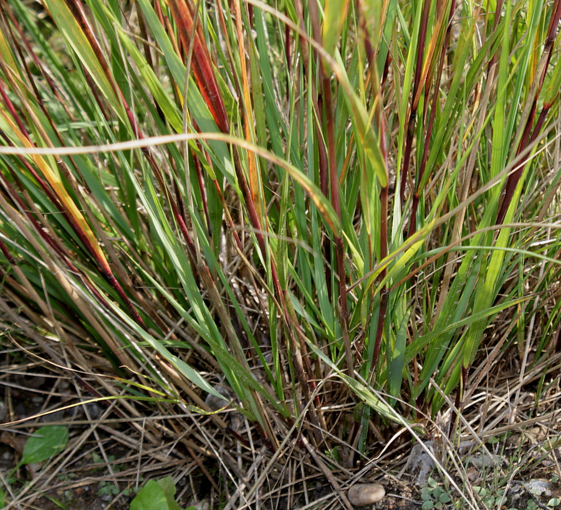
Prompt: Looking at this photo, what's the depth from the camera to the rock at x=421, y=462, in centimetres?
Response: about 60.1 cm

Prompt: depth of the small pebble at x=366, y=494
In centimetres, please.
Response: about 58.7 cm

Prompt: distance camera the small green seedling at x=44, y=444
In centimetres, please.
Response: about 68.5 cm

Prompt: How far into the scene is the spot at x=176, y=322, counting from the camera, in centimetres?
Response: about 68.7 cm

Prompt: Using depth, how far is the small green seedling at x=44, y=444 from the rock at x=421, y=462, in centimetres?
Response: about 33.0 cm

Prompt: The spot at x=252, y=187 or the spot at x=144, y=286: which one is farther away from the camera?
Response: the spot at x=144, y=286

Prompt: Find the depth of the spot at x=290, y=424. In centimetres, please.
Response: about 60.8 cm

